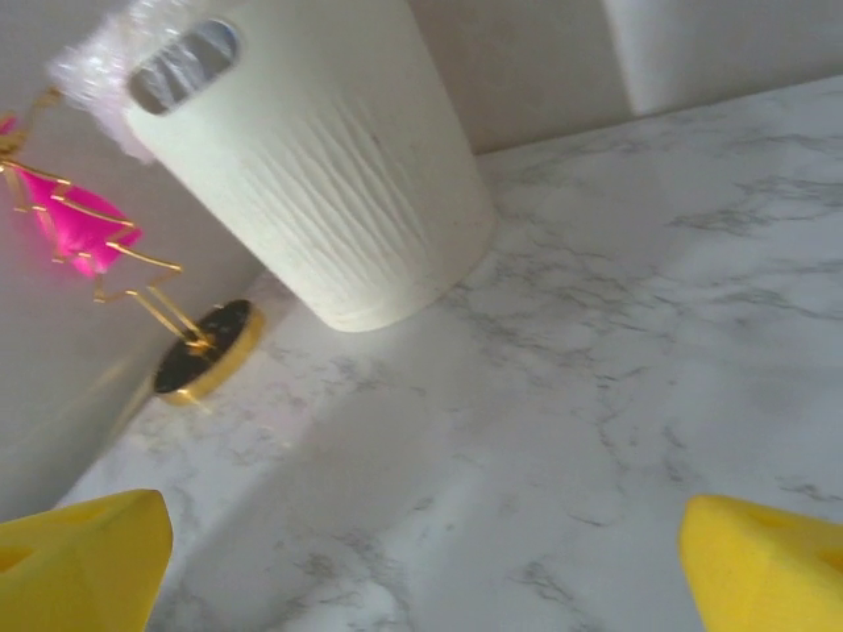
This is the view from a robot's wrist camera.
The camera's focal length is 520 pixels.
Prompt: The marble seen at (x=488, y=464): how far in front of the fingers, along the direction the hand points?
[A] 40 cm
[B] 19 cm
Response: B

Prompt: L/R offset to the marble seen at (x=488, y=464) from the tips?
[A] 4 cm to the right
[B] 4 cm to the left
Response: A

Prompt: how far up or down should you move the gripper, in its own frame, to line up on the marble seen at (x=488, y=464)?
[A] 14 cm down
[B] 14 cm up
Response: A

